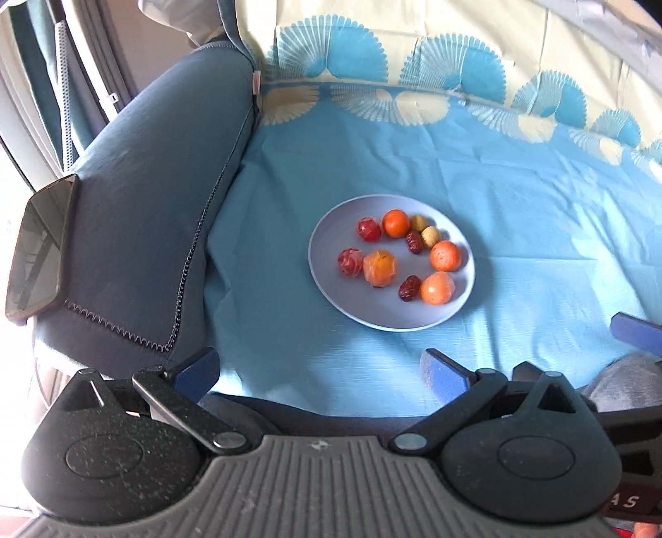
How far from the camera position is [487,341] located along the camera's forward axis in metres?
0.301

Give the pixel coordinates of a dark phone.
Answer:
(39, 244)

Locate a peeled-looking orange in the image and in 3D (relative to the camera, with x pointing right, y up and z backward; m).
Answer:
(437, 288), at (0.123, -0.013, -0.312)

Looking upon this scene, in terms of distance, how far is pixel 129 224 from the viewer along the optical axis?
249 millimetres

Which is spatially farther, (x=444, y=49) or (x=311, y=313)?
(x=444, y=49)

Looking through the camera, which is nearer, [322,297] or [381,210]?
[322,297]

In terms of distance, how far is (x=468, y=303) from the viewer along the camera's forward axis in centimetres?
33.0

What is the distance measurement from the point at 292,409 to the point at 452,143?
20.50 inches

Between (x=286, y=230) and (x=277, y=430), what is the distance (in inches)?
9.60

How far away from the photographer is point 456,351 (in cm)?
30.1

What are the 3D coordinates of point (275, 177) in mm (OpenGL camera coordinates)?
(-72, 153, -458)

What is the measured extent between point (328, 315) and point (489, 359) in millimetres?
184

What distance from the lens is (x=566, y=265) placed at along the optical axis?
34.9 centimetres

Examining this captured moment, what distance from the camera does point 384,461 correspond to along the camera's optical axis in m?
0.053

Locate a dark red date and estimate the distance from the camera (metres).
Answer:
(414, 242), 0.362 metres

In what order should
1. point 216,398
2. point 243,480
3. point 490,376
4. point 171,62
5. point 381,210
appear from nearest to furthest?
point 243,480 → point 490,376 → point 216,398 → point 381,210 → point 171,62

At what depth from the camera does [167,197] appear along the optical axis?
0.301 metres

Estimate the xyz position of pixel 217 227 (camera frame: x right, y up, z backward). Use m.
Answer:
(-0.139, 0.064, -0.389)

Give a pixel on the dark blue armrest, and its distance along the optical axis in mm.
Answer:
(145, 207), 270 mm

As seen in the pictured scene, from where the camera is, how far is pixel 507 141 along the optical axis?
511 millimetres

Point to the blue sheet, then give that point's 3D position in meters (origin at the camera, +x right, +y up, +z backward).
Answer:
(517,207), at (0.314, 0.110, -0.414)

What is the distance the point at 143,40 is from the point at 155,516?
1076 mm

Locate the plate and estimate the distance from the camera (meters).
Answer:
[331,286], 0.332 meters
